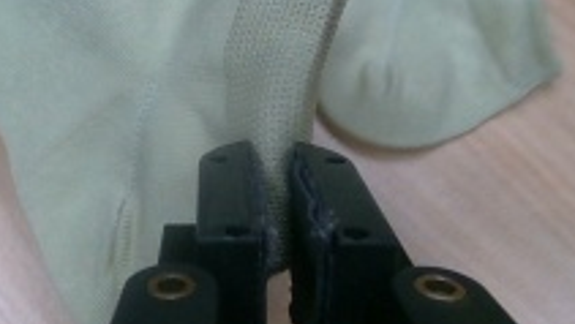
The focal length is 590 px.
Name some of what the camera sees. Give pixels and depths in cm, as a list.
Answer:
- ribbed cuff (290,34): 10.7 cm

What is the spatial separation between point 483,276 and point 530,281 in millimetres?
12

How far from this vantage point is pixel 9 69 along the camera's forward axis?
0.141 m

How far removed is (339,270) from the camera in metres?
0.077

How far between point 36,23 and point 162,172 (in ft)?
0.184

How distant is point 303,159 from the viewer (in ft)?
0.326

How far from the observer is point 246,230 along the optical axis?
0.078 metres

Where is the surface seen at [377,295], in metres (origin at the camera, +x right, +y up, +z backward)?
(0.011, -0.017, -0.078)

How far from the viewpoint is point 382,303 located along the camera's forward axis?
7.7 cm

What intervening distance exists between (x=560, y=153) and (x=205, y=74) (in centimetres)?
11.5

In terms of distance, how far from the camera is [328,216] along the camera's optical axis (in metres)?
0.083

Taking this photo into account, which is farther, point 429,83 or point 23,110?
point 429,83

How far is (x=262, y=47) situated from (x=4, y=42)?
0.077 metres

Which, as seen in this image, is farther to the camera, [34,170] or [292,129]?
[34,170]

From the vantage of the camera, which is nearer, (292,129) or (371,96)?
(292,129)

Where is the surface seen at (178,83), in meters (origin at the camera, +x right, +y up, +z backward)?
(-0.022, 0.016, -0.115)

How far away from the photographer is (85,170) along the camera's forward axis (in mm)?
126

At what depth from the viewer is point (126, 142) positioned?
0.123 meters
